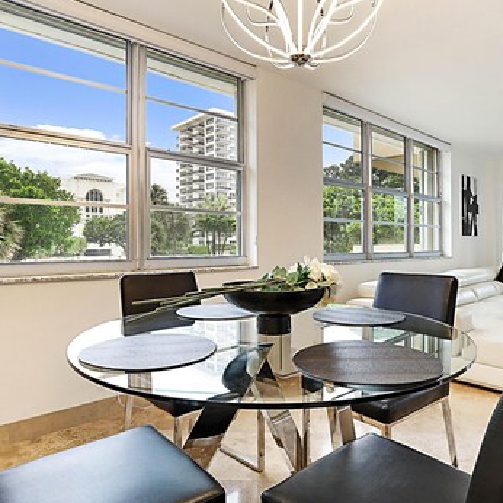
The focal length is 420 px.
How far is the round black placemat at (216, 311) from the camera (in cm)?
188.6
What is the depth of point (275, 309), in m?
1.47
